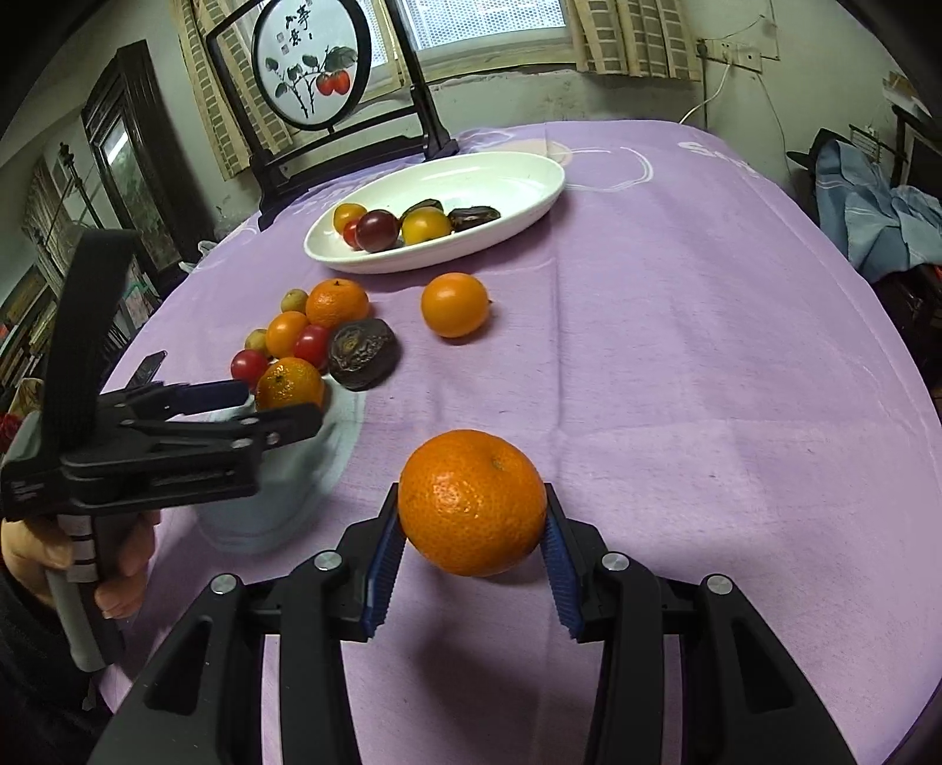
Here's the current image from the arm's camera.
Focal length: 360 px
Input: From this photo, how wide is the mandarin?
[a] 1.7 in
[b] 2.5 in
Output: [a] 1.7 in
